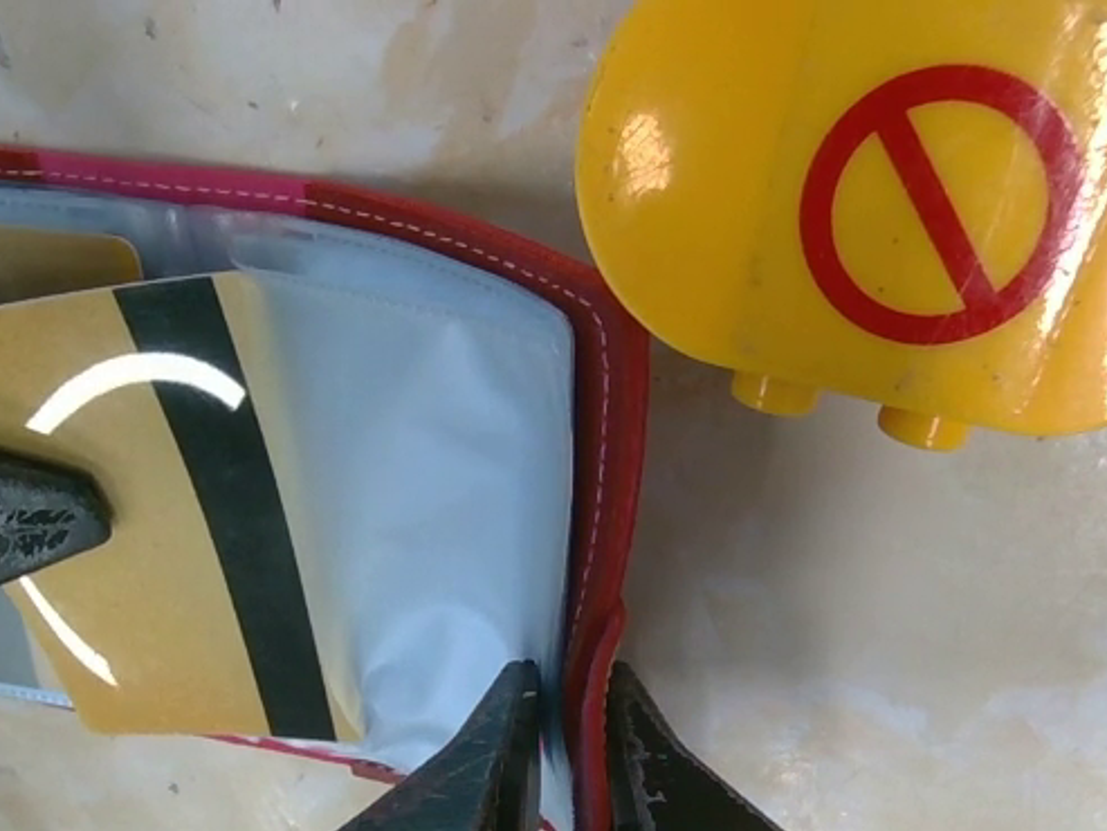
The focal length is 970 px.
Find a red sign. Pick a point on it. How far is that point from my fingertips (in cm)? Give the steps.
Where the fingertips would meet: pixel (572, 680), depth ≈ 14.9 cm
Red sign: pixel (971, 84), depth ≈ 8.1 cm
Forward = object depth − fingertip depth = 8.1 − 14.9 = -6.8 cm
Right of the fingertips ≈ 3.5 cm
Down from the fingertips ≈ -5.9 cm
Straight-line distance = √(forward² + right² + down²) = √((-6.8)² + 3.5² + (-5.9)²) = 9.7 cm
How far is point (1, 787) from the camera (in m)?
0.216
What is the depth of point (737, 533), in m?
0.142
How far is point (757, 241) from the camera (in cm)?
9.1
